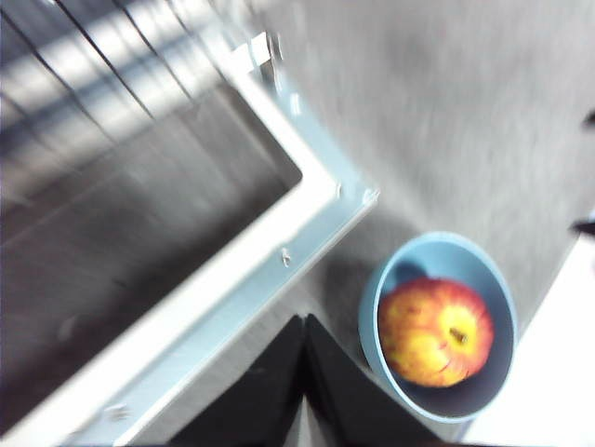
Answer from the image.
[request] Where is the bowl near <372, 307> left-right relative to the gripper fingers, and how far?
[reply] right 4.2 cm
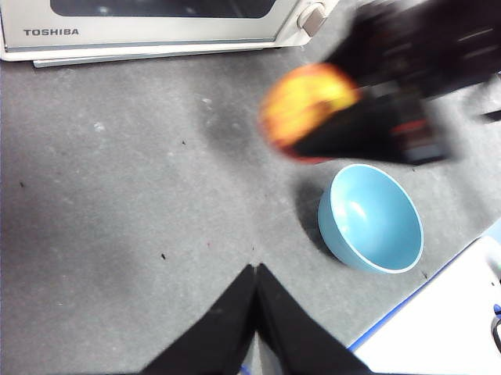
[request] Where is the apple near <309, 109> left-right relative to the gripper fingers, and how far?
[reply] right 3.4 cm
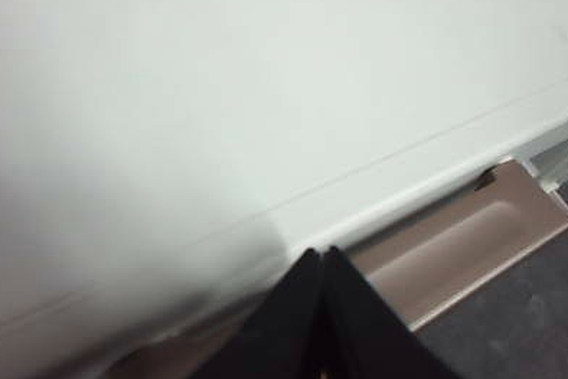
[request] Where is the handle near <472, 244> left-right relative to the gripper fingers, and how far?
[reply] right 4.1 cm
